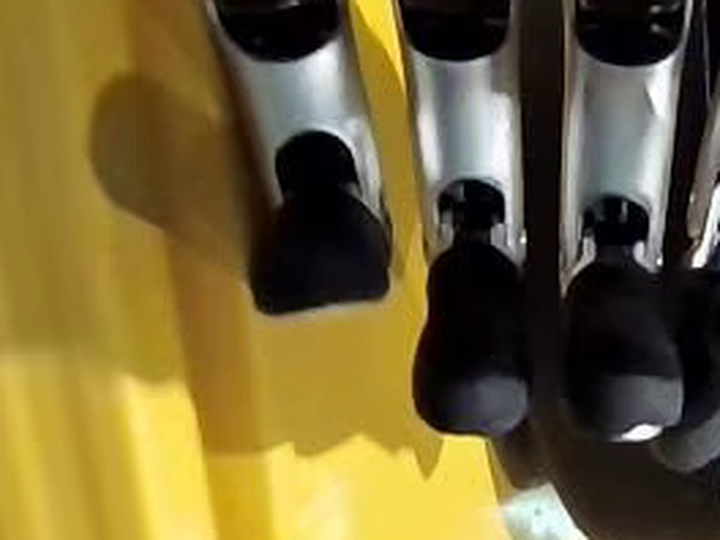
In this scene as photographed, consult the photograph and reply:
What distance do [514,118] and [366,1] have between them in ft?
0.148

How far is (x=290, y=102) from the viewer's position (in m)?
0.105

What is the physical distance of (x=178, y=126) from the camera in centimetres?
10.4

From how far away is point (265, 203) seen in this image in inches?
4.36

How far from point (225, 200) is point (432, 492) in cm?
6.5

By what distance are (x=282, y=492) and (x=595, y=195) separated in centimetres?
5.5

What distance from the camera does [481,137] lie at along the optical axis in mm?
113

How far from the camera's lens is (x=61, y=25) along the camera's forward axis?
0.096 meters

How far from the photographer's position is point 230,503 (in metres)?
0.102

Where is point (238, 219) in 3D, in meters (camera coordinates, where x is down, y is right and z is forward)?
(-0.005, -0.014, 0.108)

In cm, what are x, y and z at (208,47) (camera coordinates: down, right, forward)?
(-2.4, -1.6, 10.8)

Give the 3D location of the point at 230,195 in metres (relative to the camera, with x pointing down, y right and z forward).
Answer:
(-0.008, -0.015, 0.108)

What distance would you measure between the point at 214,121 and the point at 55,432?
0.128ft

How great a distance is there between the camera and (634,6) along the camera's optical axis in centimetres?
9.6

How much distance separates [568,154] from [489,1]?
0.78 inches

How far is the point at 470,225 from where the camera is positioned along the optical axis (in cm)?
11.6

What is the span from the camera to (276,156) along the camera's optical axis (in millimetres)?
108

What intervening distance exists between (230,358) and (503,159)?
0.043 meters
